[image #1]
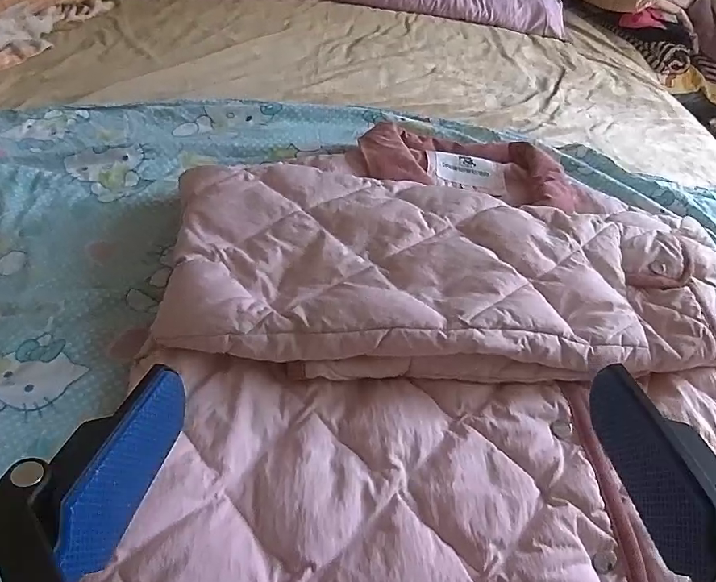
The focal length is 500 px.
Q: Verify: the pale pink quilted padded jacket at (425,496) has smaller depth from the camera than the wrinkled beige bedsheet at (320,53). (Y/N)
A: Y
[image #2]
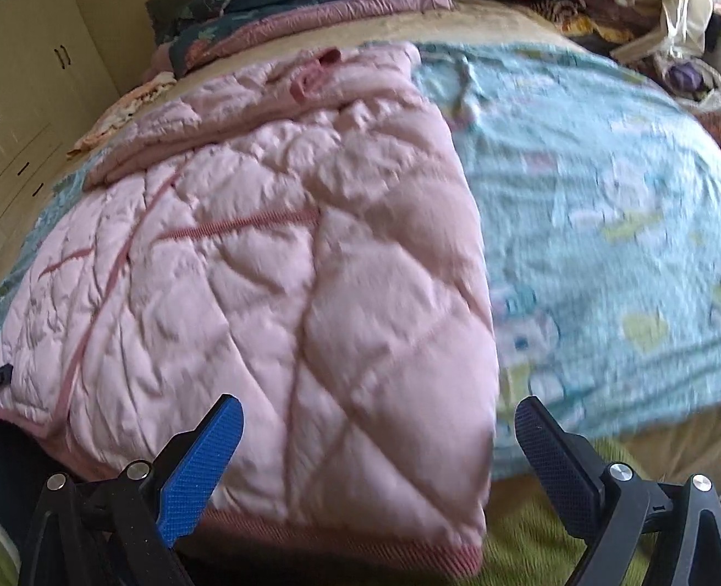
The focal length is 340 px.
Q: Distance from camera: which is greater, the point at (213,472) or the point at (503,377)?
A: The point at (503,377)
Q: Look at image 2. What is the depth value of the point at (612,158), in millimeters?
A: 221 millimeters
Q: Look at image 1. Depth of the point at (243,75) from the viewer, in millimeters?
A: 682 millimeters
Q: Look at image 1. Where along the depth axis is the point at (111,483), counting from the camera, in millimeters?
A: 78 millimeters
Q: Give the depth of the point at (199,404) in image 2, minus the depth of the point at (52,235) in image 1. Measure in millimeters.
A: -249 millimeters
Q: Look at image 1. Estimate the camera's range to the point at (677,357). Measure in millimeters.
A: 321 millimeters
